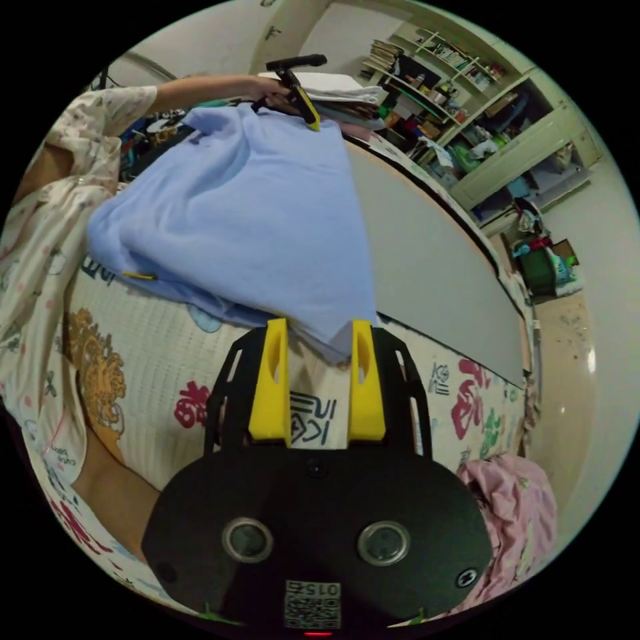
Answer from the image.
- nearer the camera? the point at (176,226) or the point at (290,199)
- the point at (176,226)
- Which is nearest the camera out of the point at (455,381) and the point at (314,427)?
- the point at (314,427)
- How much further away from here is the point at (235,174) than the point at (238,300)?
- 5.5 cm
- distance from camera to the point at (433,295)?
- 47.1 cm
- Q: distance between the point at (290,199) and the point at (235,174)?
- 14.5 cm
